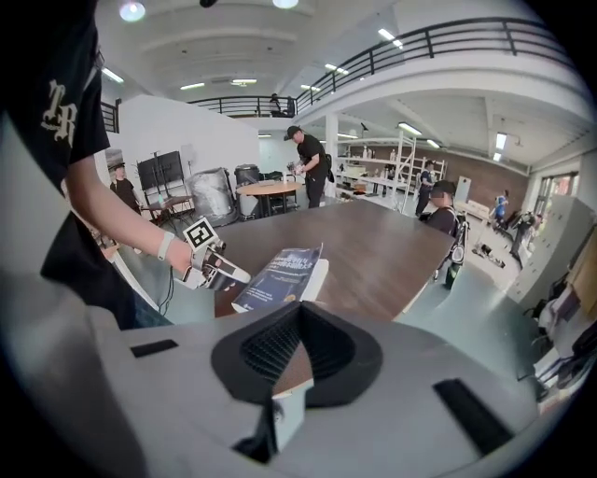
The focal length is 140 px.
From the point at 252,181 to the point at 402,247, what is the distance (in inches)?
103.49

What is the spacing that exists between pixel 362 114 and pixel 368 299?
193.30 inches

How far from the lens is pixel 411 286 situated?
0.373m

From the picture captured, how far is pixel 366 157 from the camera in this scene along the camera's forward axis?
2.743m

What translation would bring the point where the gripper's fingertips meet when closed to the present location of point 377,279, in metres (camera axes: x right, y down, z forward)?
(0.259, 0.099, 0.309)

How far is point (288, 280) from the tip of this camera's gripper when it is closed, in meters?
0.286

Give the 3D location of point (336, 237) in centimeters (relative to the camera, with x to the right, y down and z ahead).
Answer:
(16.8, 1.9, 64.8)

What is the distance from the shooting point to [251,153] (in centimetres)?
361.2

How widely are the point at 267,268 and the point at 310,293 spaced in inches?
6.21

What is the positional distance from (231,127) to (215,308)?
4.404 m

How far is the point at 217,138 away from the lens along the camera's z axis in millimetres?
2993

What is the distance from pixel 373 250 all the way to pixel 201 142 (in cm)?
439.9

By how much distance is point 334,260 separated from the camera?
0.513 metres

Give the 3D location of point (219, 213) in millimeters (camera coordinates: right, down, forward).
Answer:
(-1529, -381, 2431)

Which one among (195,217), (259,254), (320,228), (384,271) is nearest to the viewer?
(384,271)

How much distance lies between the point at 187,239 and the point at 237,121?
14.337ft

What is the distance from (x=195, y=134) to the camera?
8.687ft

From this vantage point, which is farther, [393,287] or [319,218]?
[319,218]

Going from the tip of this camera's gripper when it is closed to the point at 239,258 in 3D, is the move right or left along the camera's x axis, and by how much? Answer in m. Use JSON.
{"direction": "left", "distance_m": 0.239}

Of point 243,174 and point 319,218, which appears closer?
point 319,218

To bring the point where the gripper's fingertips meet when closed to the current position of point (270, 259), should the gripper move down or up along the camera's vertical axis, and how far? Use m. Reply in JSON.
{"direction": "down", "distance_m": 0.046}

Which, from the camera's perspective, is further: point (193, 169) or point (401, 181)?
point (193, 169)

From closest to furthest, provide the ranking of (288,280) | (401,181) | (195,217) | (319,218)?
(288,280) → (319,218) → (401,181) → (195,217)

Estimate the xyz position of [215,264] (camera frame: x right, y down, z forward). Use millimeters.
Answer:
(-193, 71, 289)

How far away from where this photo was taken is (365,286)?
39.7 cm

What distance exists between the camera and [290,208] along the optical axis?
3055 mm

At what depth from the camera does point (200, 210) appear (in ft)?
7.437
